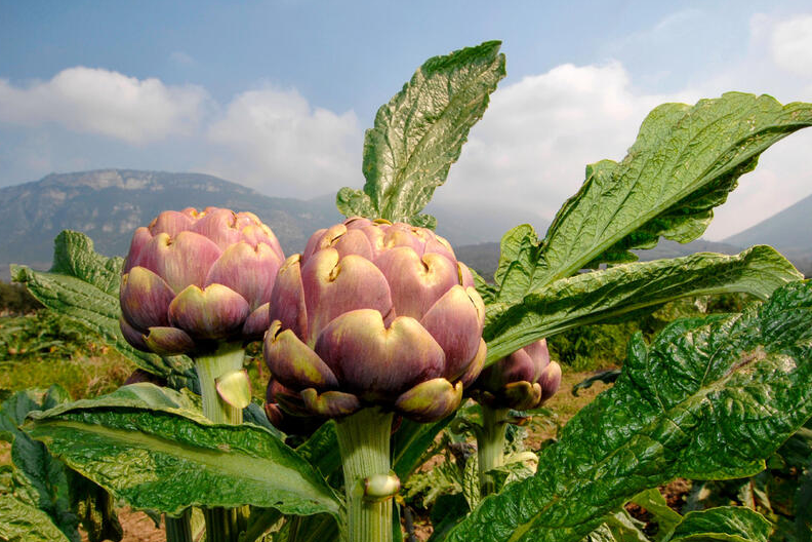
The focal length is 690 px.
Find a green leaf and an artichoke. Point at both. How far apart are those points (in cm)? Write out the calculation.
Green leaf: pixel (655, 436), depth ≈ 29.2 cm
Artichoke: pixel (372, 323), depth ≈ 30.3 cm
Gap in the image plane ≈ 13.0 cm
Depth gap = 30.3 - 29.2 = 1.1 cm
Straight-line distance = √(gap in the image plane² + depth gap²) = √(13.0² + 1.1²) = 13.0 cm
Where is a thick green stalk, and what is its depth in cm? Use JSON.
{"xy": [227, 519], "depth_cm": 38.9}
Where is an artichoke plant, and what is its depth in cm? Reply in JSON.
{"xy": [213, 328], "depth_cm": 37.6}
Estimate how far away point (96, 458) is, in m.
0.313
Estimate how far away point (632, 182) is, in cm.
40.6
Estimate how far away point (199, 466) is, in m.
0.316
